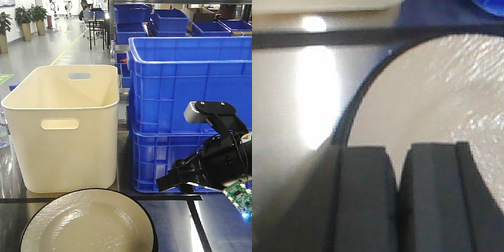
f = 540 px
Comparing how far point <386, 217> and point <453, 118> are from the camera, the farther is point <453, 118>.
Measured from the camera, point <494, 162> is 316 mm away.
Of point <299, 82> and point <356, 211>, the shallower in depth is point <356, 211>.
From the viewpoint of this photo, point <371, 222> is 90 mm away.
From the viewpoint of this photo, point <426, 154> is 106 mm away.
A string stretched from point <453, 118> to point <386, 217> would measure 225 mm.
